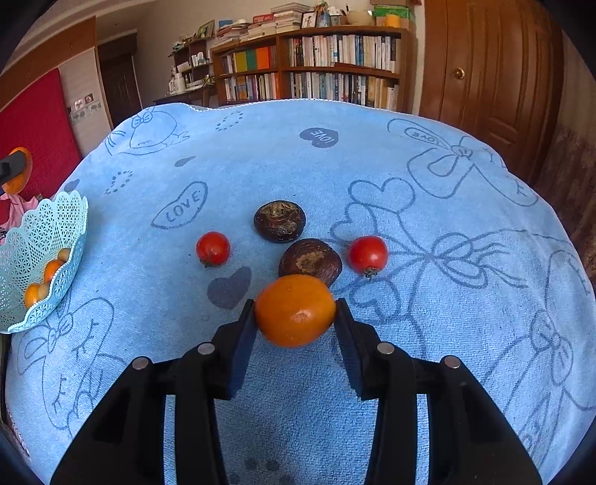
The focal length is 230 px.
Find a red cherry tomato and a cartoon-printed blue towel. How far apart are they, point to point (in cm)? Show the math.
Red cherry tomato: pixel (214, 244), depth ≈ 16.4 cm
Cartoon-printed blue towel: pixel (483, 280), depth ≈ 14.4 cm
Gap across the image ≈ 22.1 cm
Depth gap = 16.4 - 14.4 = 2.0 cm
Distance = sqrt(gap across the image^2 + depth gap^2) = sqrt(22.1^2 + 2.0^2) = 22.2 cm
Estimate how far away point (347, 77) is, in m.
1.023
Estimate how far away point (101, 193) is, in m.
0.266
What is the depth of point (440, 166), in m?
0.260
